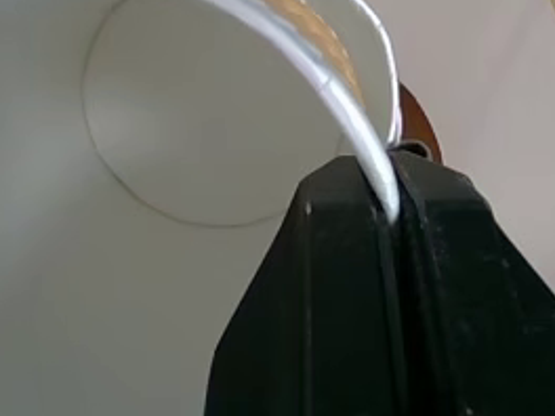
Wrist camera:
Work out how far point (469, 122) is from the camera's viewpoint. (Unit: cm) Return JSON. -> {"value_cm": 29.0}
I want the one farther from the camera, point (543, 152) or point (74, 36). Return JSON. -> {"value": "point (543, 152)"}
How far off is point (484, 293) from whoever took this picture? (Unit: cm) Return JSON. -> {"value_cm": 6.8}
